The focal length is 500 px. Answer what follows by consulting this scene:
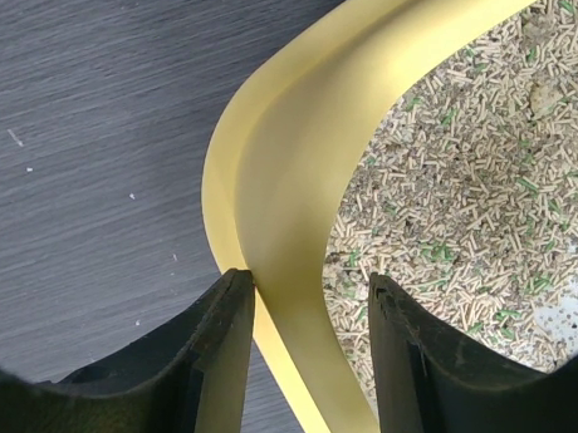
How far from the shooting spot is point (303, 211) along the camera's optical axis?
117mm

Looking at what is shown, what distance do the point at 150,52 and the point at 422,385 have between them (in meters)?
0.24

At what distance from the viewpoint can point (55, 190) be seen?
27.3 centimetres

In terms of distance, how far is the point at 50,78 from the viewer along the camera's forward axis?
0.26m

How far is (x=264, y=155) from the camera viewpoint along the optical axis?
142 millimetres

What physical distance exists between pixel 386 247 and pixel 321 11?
0.414 ft

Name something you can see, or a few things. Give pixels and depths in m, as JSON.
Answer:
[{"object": "pellets", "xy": [522, 144], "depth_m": 0.251}]

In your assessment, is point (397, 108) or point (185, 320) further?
point (397, 108)

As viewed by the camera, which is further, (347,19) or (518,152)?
(518,152)

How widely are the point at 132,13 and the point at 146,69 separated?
2.8 centimetres

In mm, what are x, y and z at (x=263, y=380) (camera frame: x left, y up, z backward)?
(15, -97, -291)

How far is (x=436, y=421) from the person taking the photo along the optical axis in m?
0.06

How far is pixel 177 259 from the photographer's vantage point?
27.9 cm

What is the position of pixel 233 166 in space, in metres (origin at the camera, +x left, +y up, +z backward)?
(0.020, 0.018, -0.178)

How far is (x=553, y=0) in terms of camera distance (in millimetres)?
230

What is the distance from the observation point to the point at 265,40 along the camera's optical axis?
258mm

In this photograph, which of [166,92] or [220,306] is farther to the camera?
[166,92]

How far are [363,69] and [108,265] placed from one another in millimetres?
209
